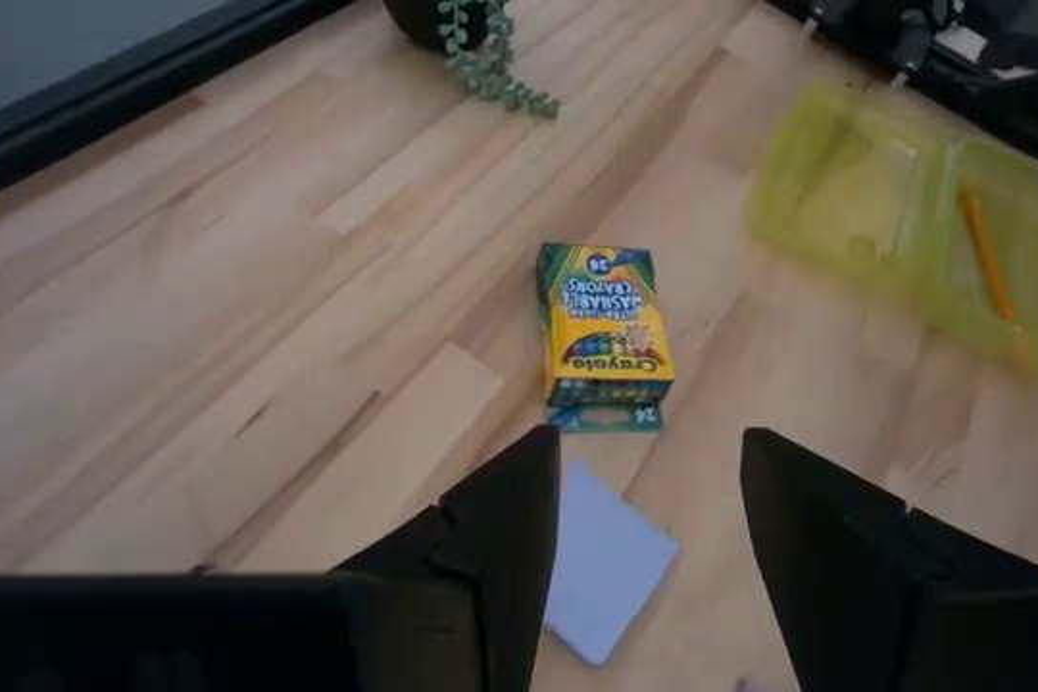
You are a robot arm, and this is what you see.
The crayon box sits 37.6 centimeters from the camera.
To fit around the crayon box, the fingers should spread 7.5 centimeters.
The estimated length of the crayon box is 11.9 centimeters.
